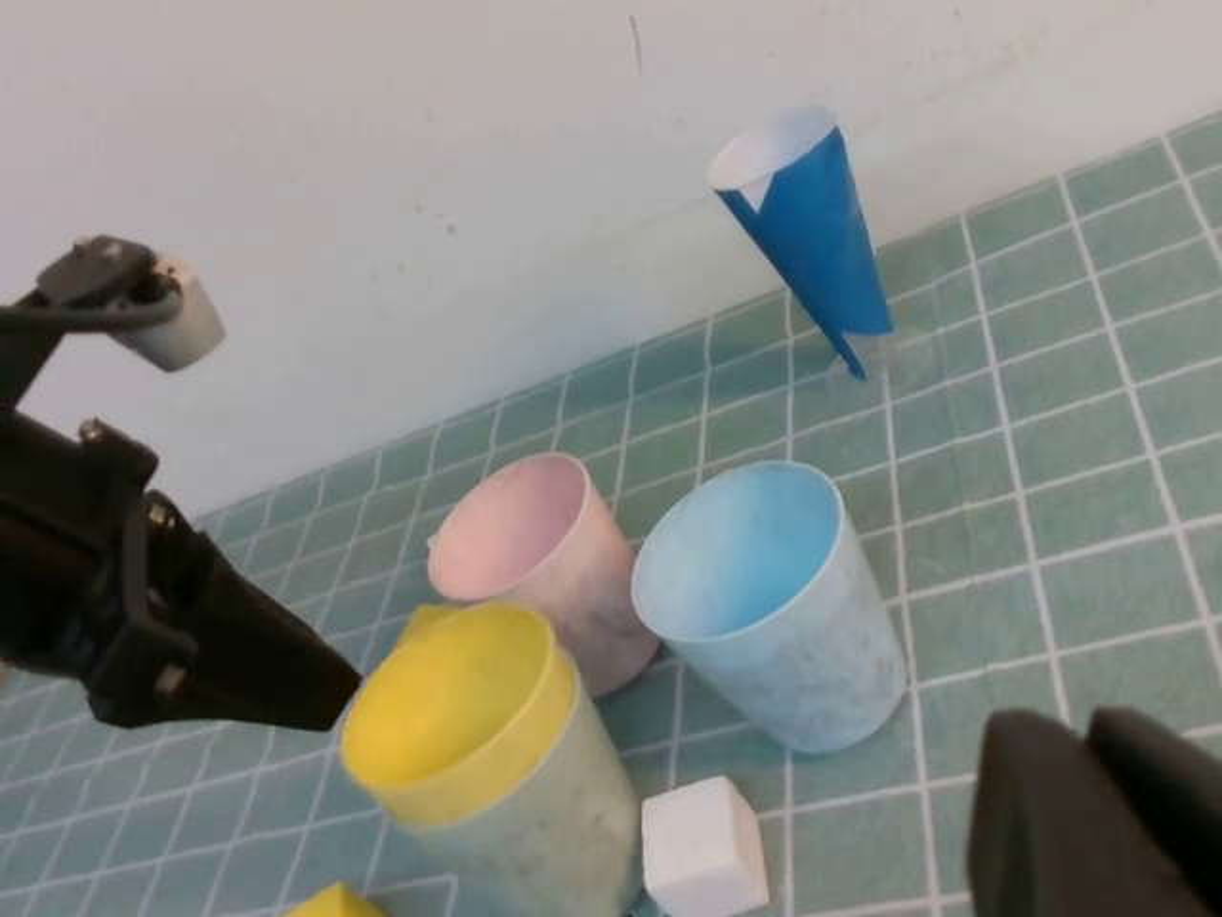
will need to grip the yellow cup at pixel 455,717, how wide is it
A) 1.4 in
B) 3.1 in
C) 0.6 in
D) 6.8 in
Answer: B
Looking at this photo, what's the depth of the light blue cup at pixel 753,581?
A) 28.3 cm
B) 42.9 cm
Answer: B
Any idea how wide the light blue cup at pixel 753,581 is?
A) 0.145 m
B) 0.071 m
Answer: B
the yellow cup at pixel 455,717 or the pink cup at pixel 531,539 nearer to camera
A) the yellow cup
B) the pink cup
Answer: A
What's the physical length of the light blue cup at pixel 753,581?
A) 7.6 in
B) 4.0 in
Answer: B
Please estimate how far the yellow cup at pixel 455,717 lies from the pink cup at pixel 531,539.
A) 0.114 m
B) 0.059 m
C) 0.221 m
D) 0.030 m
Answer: A
